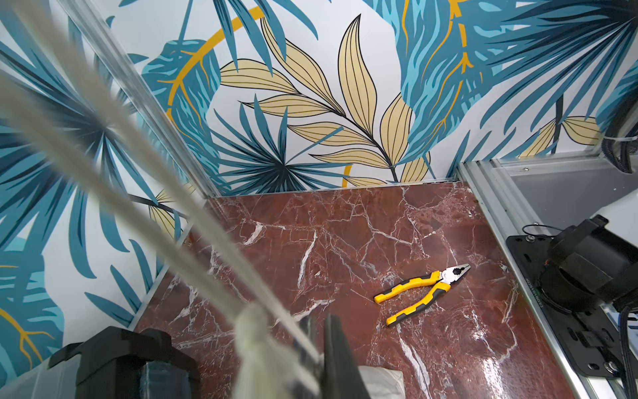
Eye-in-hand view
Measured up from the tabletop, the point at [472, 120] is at 0.11 m.
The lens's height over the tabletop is 0.41 m.
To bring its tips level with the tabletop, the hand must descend 0.31 m.
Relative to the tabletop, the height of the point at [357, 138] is 0.10 m.
